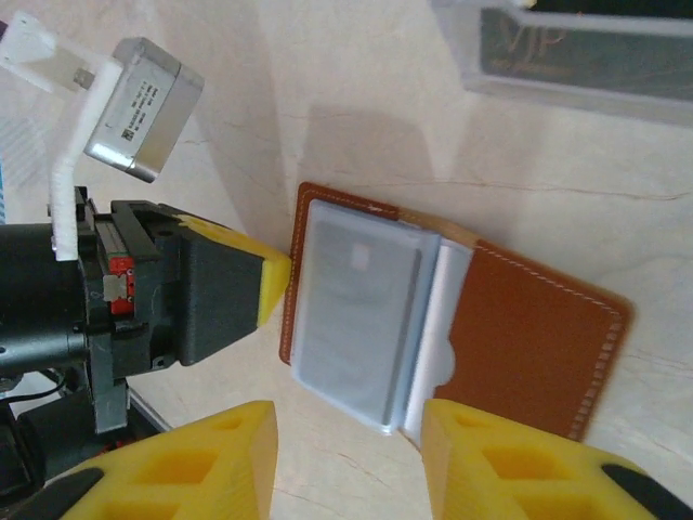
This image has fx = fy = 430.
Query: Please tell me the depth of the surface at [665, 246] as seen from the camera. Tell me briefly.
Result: I'd say 0.134 m.
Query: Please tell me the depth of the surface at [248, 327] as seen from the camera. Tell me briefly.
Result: I'd say 0.197 m.
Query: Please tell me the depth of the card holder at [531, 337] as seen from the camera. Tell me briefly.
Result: I'd say 0.153 m.
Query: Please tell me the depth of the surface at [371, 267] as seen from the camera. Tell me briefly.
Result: I'd say 0.182 m.
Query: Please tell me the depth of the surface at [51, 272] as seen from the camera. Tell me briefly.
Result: I'd say 0.148 m.
